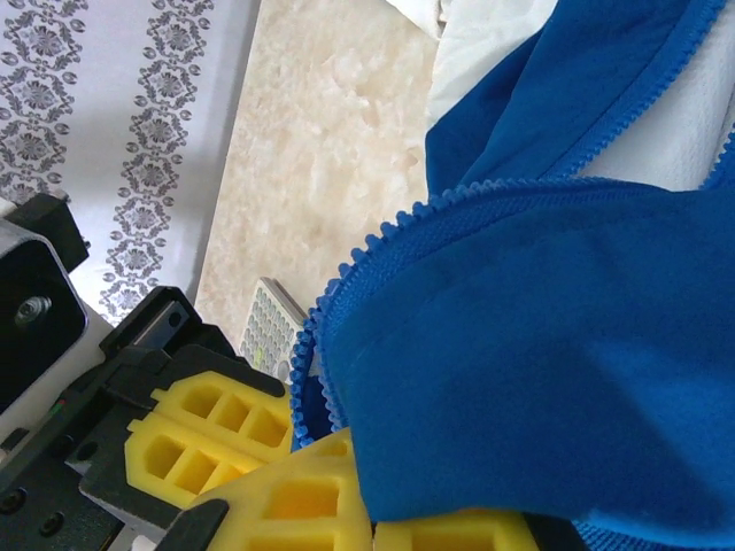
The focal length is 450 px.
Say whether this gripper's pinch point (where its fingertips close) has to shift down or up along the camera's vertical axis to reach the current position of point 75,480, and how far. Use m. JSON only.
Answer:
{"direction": "down", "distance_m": 0.025}

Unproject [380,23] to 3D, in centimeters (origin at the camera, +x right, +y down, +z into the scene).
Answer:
(1.0, -18.9, 33.0)

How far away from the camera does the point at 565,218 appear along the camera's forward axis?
77 millimetres

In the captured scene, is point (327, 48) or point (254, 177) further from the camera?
point (254, 177)

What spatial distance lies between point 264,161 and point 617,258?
0.449 m

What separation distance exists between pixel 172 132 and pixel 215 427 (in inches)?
22.91

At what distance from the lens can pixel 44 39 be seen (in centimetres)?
51.2

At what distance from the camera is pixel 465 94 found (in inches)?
7.79

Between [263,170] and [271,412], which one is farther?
[263,170]

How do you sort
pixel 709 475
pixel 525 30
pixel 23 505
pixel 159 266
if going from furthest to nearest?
pixel 159 266 > pixel 525 30 > pixel 23 505 > pixel 709 475

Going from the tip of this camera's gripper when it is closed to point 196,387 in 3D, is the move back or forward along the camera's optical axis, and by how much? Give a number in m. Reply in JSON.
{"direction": "forward", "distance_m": 0.047}

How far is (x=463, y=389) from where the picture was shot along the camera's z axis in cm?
6.1

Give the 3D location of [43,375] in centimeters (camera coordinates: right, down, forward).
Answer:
(-9.0, 2.7, 12.4)

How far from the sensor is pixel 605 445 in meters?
0.056

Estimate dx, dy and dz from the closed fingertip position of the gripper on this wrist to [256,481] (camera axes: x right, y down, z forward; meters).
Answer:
(-0.018, -0.004, -0.024)

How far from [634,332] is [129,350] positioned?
14.7 cm

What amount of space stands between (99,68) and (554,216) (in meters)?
0.643

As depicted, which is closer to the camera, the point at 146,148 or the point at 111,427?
the point at 111,427

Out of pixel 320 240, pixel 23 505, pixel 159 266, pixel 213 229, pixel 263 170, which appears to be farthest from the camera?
pixel 159 266

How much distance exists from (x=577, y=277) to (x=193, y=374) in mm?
118

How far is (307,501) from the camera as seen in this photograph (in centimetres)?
7.2

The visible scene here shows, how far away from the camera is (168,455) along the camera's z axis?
130 millimetres

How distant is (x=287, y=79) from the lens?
0.455m

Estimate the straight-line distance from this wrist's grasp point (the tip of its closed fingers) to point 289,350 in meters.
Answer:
0.262

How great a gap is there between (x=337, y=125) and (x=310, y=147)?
43mm

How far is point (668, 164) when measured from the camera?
0.147m

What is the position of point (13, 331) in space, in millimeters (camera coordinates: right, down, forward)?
(-89, 13, 112)
